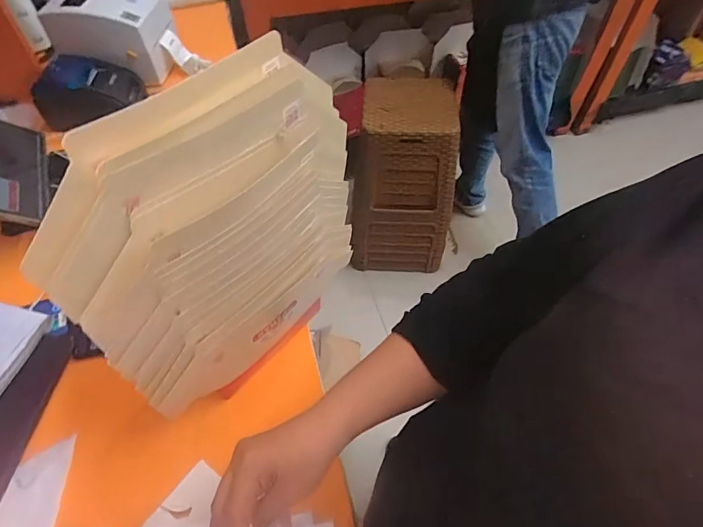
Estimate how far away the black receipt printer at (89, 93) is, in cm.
89.4
